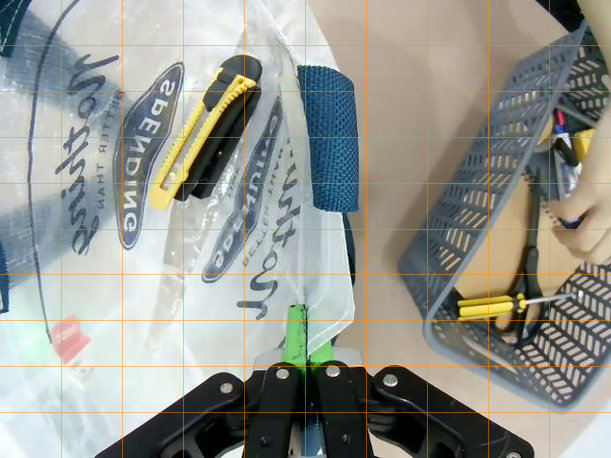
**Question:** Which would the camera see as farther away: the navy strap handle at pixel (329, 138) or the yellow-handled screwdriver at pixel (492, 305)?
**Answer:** the yellow-handled screwdriver

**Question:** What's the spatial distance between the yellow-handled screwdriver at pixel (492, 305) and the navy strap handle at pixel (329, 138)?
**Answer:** around 0.252 metres

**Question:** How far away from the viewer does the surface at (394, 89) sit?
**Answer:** around 0.276 metres

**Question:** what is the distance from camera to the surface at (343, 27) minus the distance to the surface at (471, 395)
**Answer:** around -0.077 metres

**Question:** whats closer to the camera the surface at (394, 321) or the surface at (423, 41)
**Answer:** the surface at (423, 41)

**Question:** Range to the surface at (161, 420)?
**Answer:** around 0.079 metres

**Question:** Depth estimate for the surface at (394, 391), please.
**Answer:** around 0.091 metres

